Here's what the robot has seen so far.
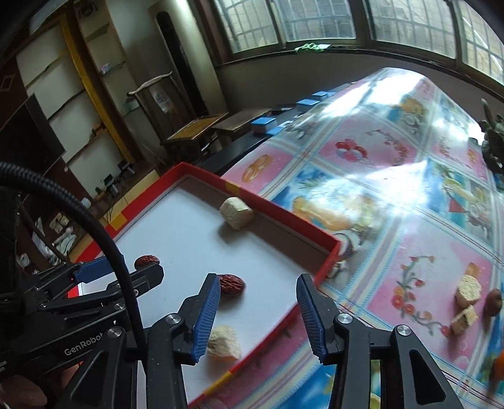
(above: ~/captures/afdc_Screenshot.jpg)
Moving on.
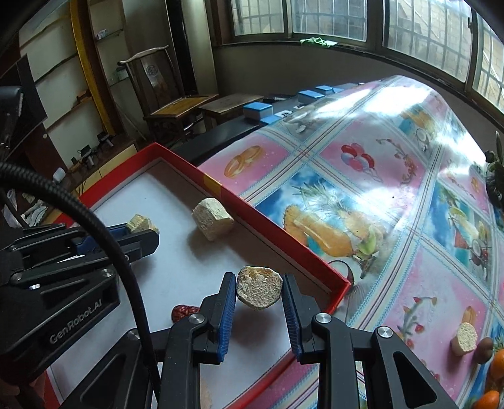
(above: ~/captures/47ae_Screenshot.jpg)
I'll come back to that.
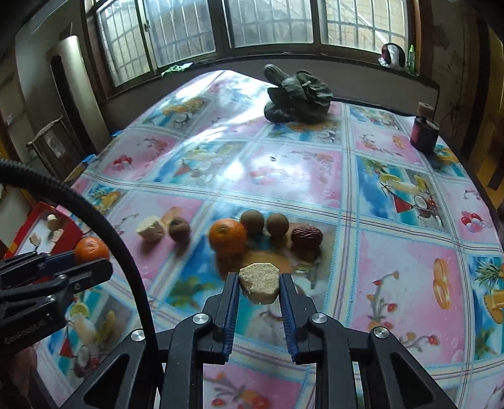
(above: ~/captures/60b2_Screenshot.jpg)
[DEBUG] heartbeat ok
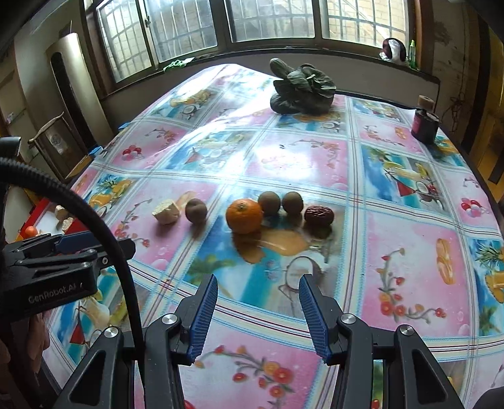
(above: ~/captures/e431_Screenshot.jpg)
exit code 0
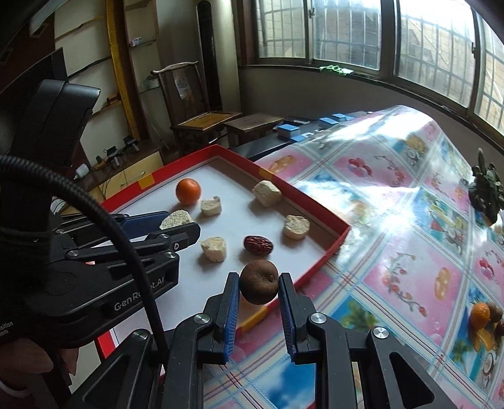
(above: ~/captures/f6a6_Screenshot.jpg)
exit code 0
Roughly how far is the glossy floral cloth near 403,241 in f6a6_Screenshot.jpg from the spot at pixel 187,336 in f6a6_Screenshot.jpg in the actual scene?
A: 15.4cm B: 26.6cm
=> B
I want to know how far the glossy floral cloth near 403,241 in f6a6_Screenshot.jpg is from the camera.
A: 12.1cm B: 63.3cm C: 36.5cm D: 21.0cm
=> D
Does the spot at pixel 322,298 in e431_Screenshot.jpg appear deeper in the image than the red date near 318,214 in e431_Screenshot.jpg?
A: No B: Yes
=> A
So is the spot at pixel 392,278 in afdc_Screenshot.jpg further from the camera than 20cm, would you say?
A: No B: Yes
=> A
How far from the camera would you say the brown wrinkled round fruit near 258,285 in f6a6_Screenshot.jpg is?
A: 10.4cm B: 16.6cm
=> A
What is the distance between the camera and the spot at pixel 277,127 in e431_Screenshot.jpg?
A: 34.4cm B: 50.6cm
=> A
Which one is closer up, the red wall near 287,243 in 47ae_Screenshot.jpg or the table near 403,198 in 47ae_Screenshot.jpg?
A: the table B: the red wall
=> B
